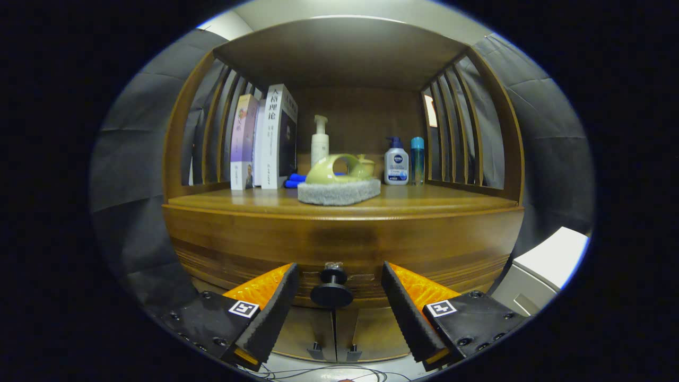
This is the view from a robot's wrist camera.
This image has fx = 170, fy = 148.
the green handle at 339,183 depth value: 17 centimetres
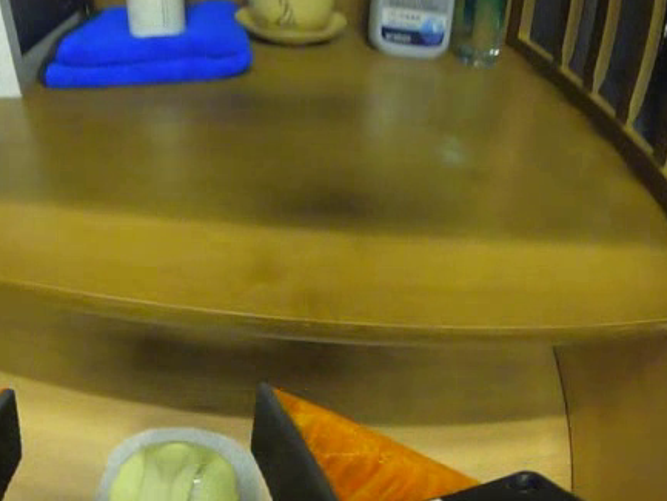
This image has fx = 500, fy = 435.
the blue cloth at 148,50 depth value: 28 centimetres
